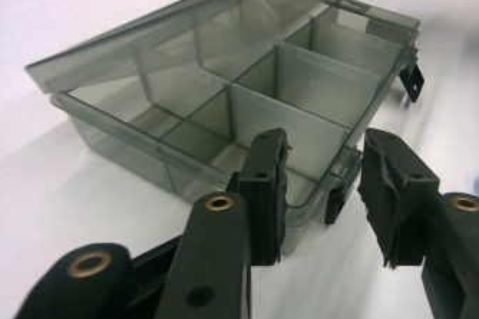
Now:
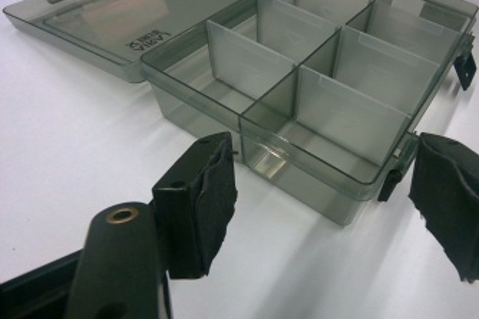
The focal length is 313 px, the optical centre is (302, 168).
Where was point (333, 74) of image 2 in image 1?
[277, 93]
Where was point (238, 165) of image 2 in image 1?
[171, 196]
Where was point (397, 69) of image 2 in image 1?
[340, 83]
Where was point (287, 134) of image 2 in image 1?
[227, 157]
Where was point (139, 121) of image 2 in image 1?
[62, 155]
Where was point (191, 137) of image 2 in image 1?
[121, 169]
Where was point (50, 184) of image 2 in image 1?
out of view
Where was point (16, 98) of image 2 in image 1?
out of view
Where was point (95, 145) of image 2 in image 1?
[3, 185]
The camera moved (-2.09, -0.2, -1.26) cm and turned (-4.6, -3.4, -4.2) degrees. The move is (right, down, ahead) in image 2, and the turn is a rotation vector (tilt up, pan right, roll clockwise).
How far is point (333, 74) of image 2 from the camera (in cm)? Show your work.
Same point in image 1: (277, 93)
Lens distortion: small
Without the rotation = (277, 93) rotated by (4.6, 3.4, 4.2) degrees = (302, 65)
Parallax in x = 302 − 333 = -31 px
Pixels from centre = 302 − 302 = 0 px
Depth = (focal length × move right − pixels from centre × move ahead) / parallax = (313 × (-2.09) − 0 × (-1.26)) / (-31) = (-654.17 − 0) / (-31) = -654.17 / (-31) = 21.1 cm
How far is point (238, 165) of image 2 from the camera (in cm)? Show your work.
Same point in image 1: (171, 196)
Lens distortion: small
Without the rotation = (171, 196) rotated by (4.6, 3.4, 4.2) degrees = (192, 162)
Parallax in x = 192 − 238 = -46 px
Pixels from centre = 192 − 302 = -110 px
Depth = (focal length × move right − pixels from centre × move ahead) / parallax = (313 × (-2.09) − (-110) × (-1.26)) / (-46) = (-654.17 − 138.6) / (-46) = -792.77 / (-46) = 17.2 cm
